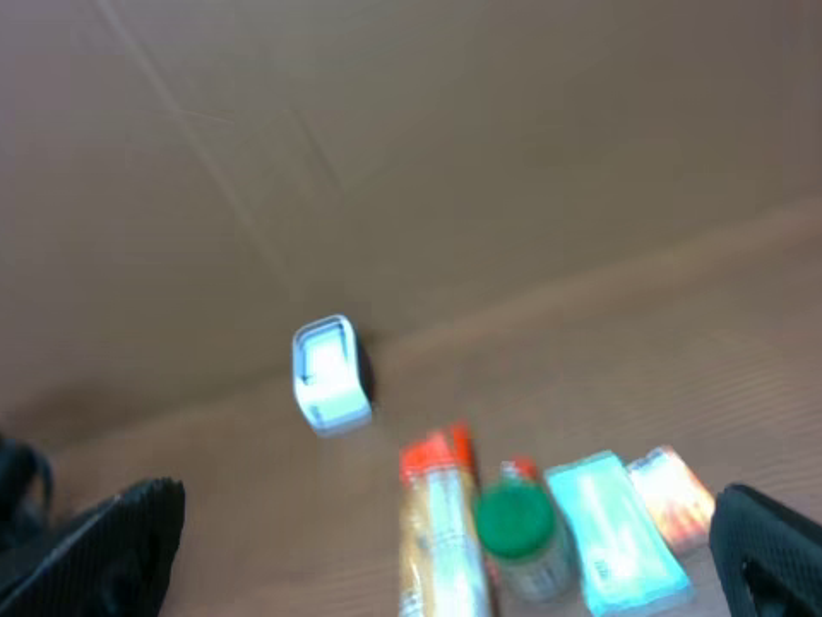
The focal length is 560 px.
Q1. I'm curious how wide the red packet @ (680, 504) is. Measure in cm.
A1. Somewhere near 5.0 centimetres.

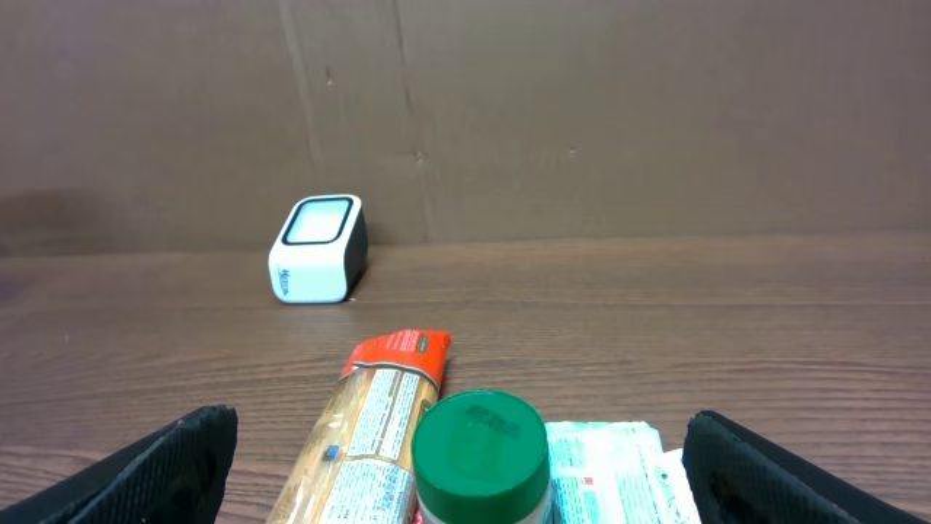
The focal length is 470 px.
Q2. I'm curious how wide the small white scanner is. Measure in cm.
A2. Somewhere near 10.8 centimetres.

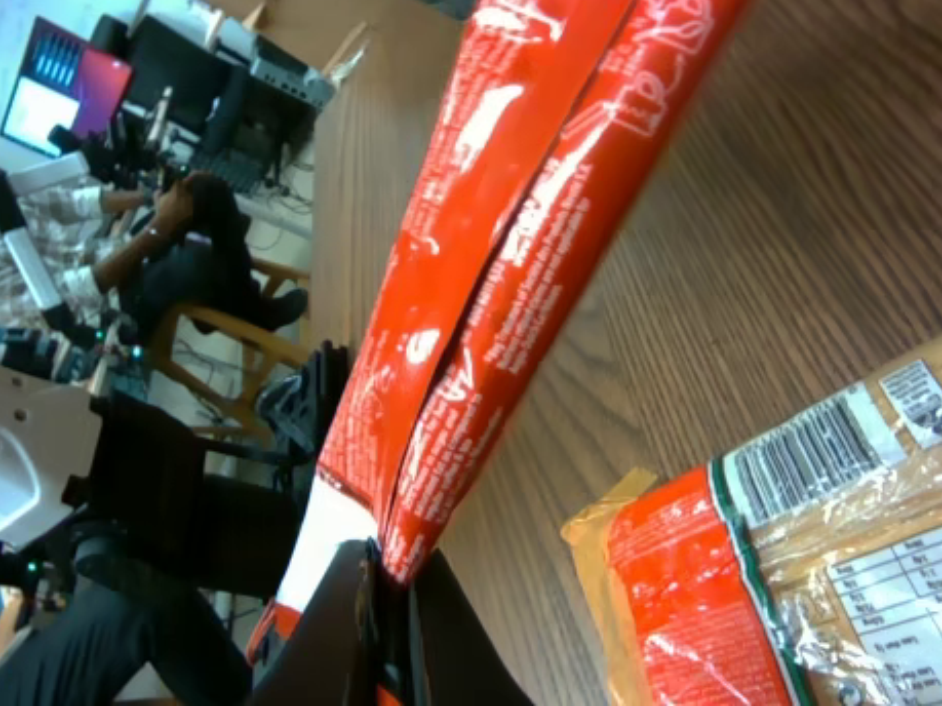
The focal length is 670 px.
Q3. I'm curious how wide the barcode @ (832, 442) is. Measure in cm.
A3. Somewhere near 2.3 centimetres.

